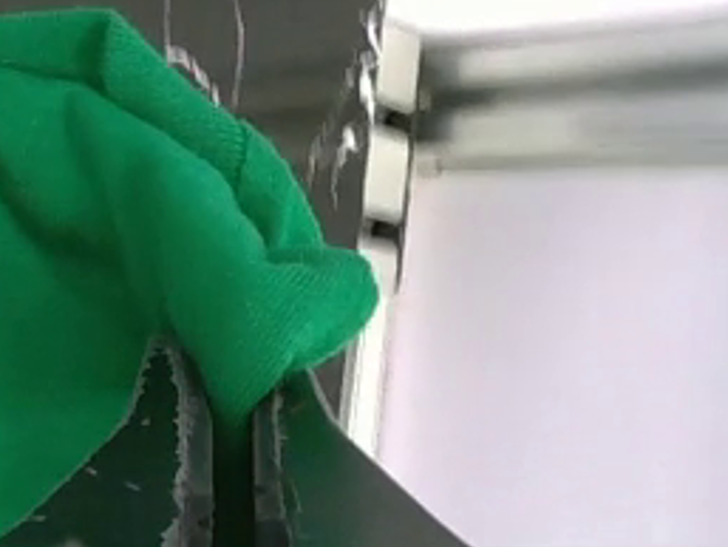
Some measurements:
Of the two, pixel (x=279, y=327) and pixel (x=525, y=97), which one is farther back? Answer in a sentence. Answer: Between pixel (x=279, y=327) and pixel (x=525, y=97), the greater distance from the camera belongs to pixel (x=525, y=97).
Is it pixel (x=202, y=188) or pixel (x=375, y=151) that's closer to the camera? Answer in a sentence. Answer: From the camera's viewpoint, the closer of pixel (x=202, y=188) and pixel (x=375, y=151) is pixel (x=202, y=188).
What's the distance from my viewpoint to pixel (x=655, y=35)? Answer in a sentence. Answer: From the lens, pixel (x=655, y=35) is about 27.1 centimeters away.
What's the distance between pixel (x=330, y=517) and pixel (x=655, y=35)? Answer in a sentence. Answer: Pixel (x=655, y=35) lies at a distance from pixel (x=330, y=517) of about 21.2 centimeters.
